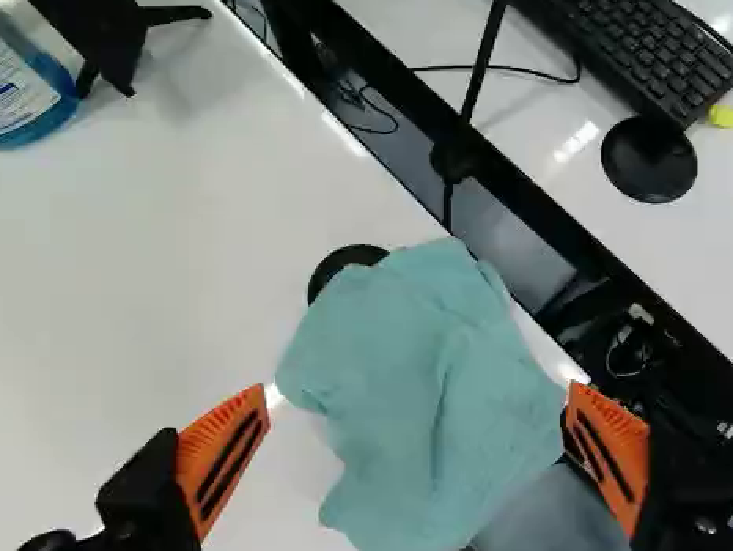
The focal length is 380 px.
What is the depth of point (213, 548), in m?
0.28
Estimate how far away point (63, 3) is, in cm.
24.9
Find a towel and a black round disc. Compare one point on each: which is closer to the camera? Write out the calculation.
Towel: at (408, 350), depth: about 29.5 cm
Black round disc: at (648, 159), depth: about 34.8 cm
Depths: 29.5 < 34.8
Closer: towel
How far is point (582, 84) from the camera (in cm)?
36.8
